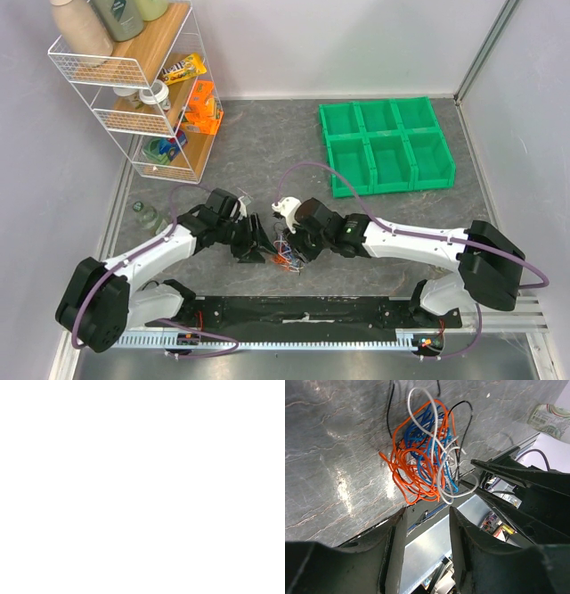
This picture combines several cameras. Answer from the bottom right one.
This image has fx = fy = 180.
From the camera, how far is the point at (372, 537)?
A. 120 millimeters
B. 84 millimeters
B.
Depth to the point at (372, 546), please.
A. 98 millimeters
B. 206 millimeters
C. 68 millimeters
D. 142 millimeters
C.
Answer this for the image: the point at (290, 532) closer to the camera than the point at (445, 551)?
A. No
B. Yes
B.
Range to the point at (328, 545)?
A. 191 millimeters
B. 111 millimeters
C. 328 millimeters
A.
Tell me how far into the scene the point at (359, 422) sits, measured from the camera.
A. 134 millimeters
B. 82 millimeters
A.
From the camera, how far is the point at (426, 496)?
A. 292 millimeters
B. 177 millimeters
A.
